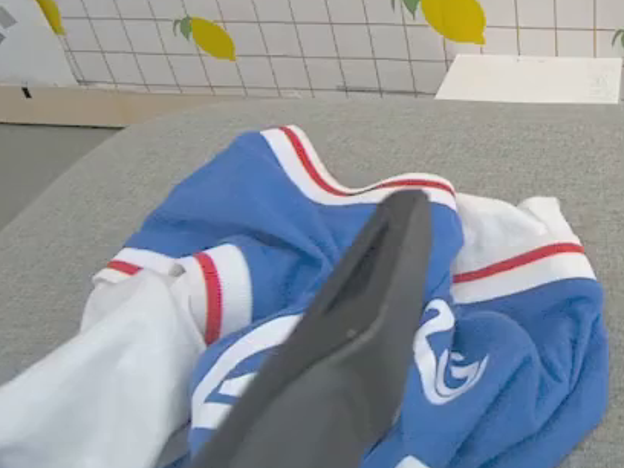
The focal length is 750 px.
The range from the camera to the spot at (29,377) is 9.7 inches.
The range from the camera to the spot at (592,156) is 14.4 inches.
The range from the camera to the spot at (291,49) is 41.3 inches.
The range from the camera to the spot at (202,83) is 44.9 inches.
